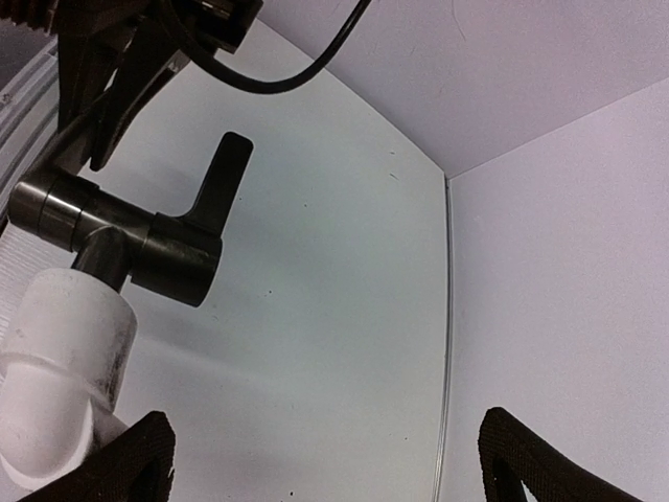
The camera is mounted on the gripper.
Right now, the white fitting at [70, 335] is 7.5 cm from the gripper tips.
